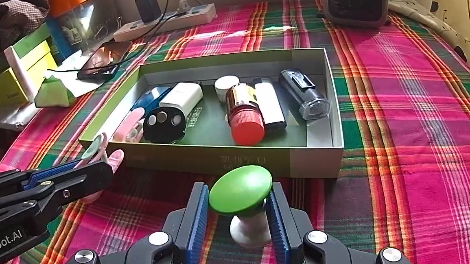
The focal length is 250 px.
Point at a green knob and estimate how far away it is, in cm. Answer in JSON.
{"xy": [241, 191], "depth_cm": 11.3}
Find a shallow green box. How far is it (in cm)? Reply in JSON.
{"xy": [309, 149], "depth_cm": 16.1}
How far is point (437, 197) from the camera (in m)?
0.14
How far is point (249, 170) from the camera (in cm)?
12.3
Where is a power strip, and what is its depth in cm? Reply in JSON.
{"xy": [200, 14], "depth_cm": 48.7}
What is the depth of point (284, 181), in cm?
18.6
